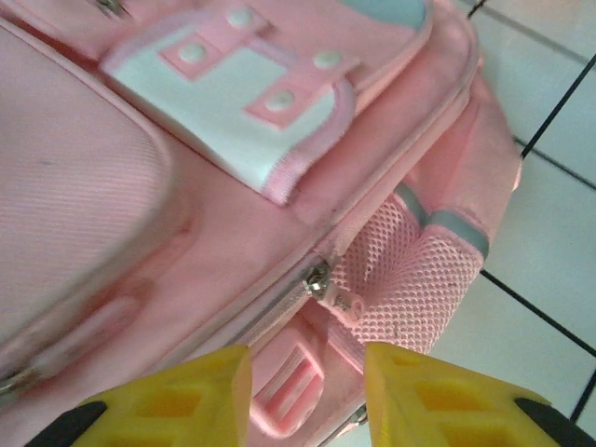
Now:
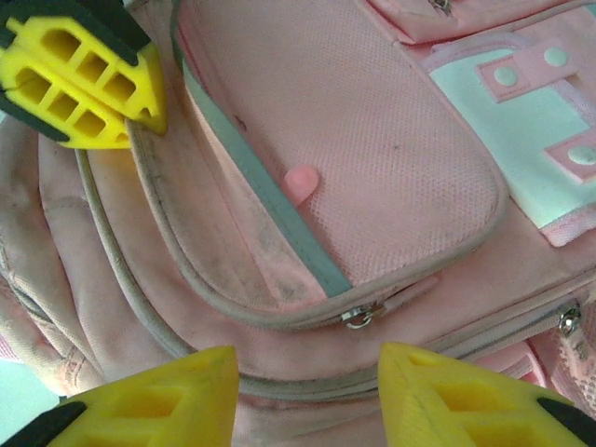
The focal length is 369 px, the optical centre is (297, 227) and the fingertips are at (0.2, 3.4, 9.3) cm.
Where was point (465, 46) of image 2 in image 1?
[142, 38]
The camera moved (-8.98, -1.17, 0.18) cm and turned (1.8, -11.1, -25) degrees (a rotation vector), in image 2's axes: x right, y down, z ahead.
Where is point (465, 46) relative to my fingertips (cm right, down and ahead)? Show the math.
Match in image 1: (142, 38)
Lens distortion: small
Corrected for the turn = (142, 38) rotated by (-1.8, 11.1, 25) degrees = (305, 29)
Parallax in x = 305 − 465 = -160 px
Pixels from centre = 305 − 297 = 8 px
Depth = (focal length × move right − pixels from centre × move ahead) ÷ parallax = (369 × (-8.98) − 8 × 0.18) ÷ (-160) = (-3313.62 − 1.44) ÷ (-160) = -3315.06 ÷ (-160) = 20.7 cm
Right of the camera ≈ 9.5 cm
Down from the camera ≈ -10.3 cm
Offset = (right, down, depth) − fingertips = (9.5, -10.3, 20.7) − (0.2, 3.4, 9.3) = (9.3, -13.7, 11.4) cm
Between the fingers? no
